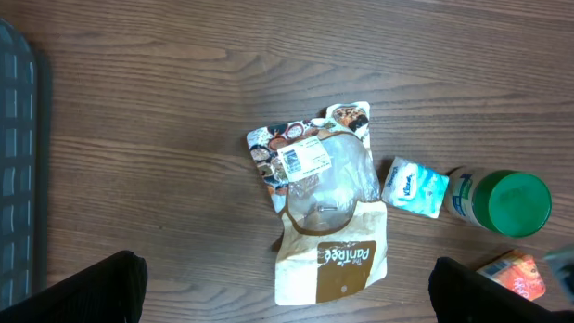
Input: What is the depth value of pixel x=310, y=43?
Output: 36.0 centimetres.
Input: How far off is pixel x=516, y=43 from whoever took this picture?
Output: 37.2 centimetres.
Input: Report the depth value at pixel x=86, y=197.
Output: 35.6 centimetres.
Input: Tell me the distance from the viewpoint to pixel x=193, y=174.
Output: 36.1 centimetres.
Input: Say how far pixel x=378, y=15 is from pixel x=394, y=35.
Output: 3.1 centimetres.
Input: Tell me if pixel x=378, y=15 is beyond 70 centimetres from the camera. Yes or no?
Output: No.
